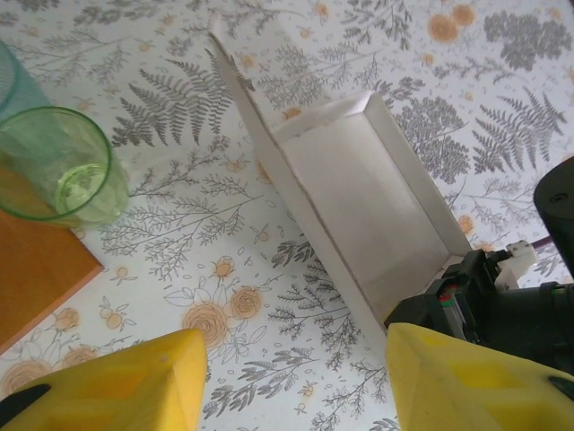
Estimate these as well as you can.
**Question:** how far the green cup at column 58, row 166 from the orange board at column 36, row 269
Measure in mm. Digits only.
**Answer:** 94

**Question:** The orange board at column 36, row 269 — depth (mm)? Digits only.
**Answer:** 287

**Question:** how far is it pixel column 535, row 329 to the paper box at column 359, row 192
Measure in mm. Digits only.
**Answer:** 186

